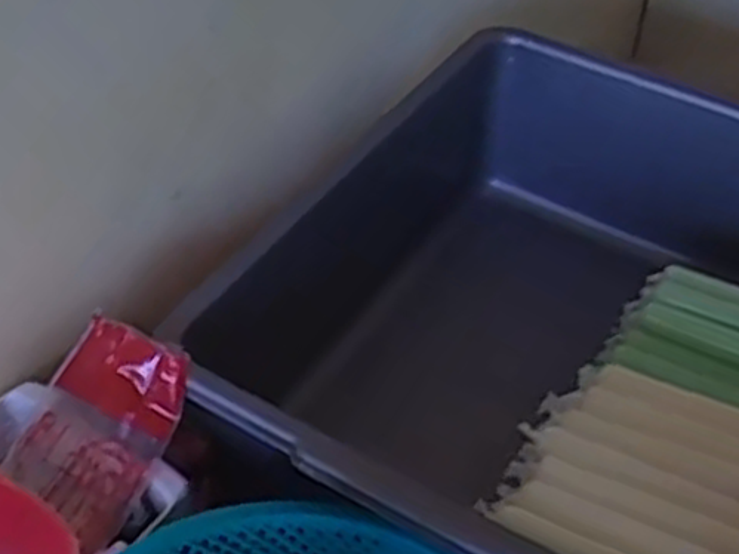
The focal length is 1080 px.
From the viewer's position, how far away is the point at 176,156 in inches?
23.09

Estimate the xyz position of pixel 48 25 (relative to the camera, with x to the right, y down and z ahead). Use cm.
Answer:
(-15.1, -11.8, 50.0)

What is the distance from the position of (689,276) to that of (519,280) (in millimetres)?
107

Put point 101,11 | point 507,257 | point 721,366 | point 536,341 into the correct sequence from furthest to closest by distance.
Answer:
point 507,257 → point 536,341 → point 721,366 → point 101,11

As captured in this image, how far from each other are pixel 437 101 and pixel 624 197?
14.1 cm

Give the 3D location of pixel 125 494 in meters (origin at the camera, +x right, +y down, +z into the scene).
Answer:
(-0.112, 0.100, 0.492)

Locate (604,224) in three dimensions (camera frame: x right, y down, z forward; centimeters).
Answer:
(16.2, -3.6, 76.2)

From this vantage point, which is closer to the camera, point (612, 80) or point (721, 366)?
point (721, 366)

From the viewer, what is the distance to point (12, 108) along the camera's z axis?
0.501m

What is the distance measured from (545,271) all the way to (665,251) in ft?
0.328

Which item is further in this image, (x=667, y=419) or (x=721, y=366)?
(x=721, y=366)

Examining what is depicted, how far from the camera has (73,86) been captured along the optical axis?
0.523 metres

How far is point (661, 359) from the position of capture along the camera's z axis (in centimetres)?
58.5

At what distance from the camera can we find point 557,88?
72.2 centimetres

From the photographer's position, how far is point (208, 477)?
59.4cm

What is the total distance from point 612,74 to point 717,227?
0.123 m

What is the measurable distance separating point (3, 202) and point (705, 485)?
1.150 ft

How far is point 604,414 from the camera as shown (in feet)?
1.685

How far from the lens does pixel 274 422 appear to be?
1.571 feet

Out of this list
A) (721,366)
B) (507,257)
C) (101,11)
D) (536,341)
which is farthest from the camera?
(507,257)

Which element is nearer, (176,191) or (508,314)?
(176,191)

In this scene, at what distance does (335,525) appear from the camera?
0.480m

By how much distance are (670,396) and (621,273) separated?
210 millimetres
